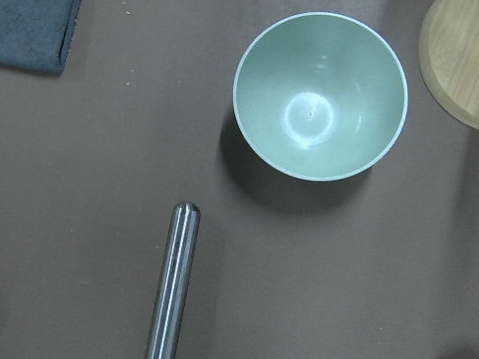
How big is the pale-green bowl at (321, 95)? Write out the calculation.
Real span ≈ 13.3 cm
Edge pixels: (233, 96), (407, 96)
Span in pixels = 407 − 233 = 174 px
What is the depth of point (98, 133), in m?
0.409
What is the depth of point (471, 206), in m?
0.396
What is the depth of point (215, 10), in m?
0.421
